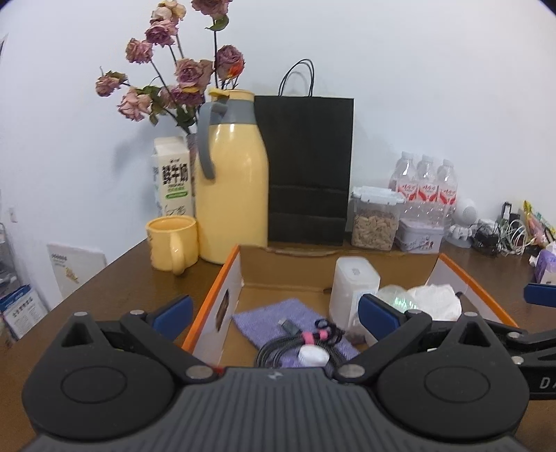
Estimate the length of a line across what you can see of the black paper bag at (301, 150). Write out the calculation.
True size ≈ 32.7 cm
Opposite edges: (297, 242), (304, 96)
Apparent size = √((304 - 297)² + (242 - 96)²) = 146 px
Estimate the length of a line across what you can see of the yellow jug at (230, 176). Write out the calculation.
True size ≈ 13.5 cm
Opposite edges: (195, 176), (268, 176)
Apparent size = 268 - 195 = 73 px
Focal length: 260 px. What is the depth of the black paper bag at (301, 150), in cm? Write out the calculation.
Depth = focal length × true size / apparent size = 260 × 32.7 / 146 = 58.2 cm
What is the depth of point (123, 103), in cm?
41.1
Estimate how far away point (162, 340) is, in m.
0.074
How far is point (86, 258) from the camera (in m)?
0.845
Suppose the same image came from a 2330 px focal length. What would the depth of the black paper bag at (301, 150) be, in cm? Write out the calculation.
Depth = focal length × true size / apparent size = 2330 × 32.7 / 146 = 521.9 cm
